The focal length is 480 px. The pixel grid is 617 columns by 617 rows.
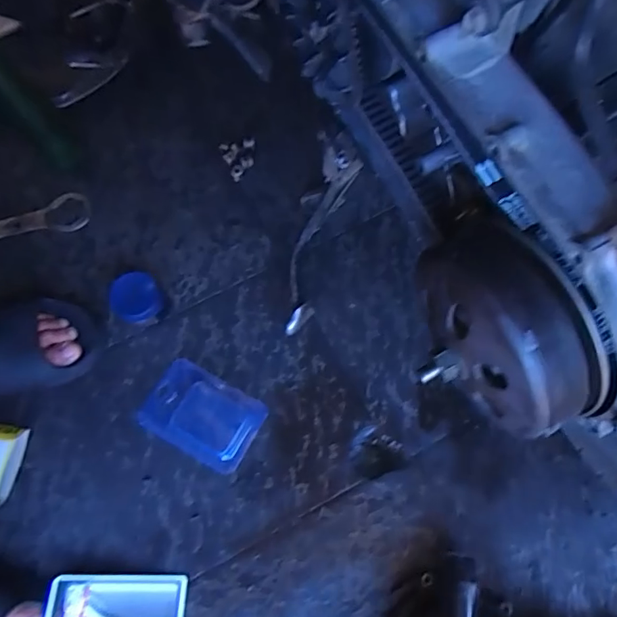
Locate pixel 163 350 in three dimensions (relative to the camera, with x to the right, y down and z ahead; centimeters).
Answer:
(-17.9, 5.5, 61.6)

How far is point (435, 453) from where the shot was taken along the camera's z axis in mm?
541

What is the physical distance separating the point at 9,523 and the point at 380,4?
625 mm

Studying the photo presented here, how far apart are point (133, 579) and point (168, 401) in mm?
192

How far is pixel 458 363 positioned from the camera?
0.932 ft

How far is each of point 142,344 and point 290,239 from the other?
233mm

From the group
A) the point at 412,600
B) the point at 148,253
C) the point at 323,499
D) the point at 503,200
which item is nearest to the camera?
the point at 503,200

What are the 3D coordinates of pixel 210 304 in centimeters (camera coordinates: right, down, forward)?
(-12.4, -0.2, 63.5)

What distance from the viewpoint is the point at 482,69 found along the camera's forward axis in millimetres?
265

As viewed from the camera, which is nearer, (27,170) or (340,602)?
(340,602)

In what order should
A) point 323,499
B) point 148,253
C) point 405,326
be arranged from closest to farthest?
point 323,499 < point 405,326 < point 148,253

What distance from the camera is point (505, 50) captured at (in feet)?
0.88

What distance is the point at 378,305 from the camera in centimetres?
61.0

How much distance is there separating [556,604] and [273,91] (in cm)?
76.9

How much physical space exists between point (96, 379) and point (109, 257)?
0.534 feet

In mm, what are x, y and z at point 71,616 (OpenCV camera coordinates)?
(-241, 317, 491)

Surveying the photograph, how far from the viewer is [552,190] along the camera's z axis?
24.0 cm

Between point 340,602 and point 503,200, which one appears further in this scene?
point 340,602

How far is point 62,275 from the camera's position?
659 millimetres

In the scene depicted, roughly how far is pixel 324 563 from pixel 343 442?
0.428 ft

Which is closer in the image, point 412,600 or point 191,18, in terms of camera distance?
point 191,18

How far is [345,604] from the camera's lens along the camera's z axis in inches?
19.13

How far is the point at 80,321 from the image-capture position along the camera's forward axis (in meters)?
0.62
